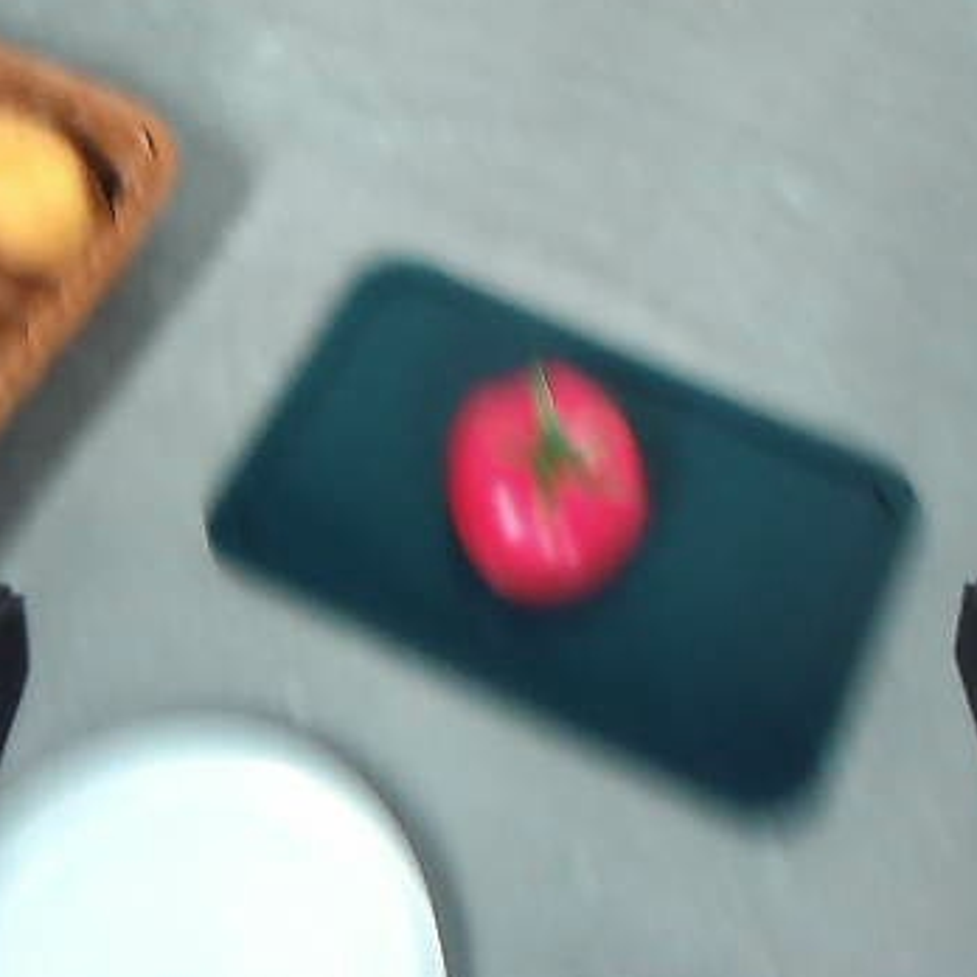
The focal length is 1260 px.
Query: Figure out the distance from the fingertips to the tray at (779, 619). A rough figure will do.
Result: 410 mm
Query: how far is the tomato at (546, 481) in front of gripper along the direction its pointing
A rough figure will do.
Result: 305 mm
Query: The tomato at (546, 481), left or right of the fingertips, and how much? A rough figure will do.
Result: 20 mm to the right
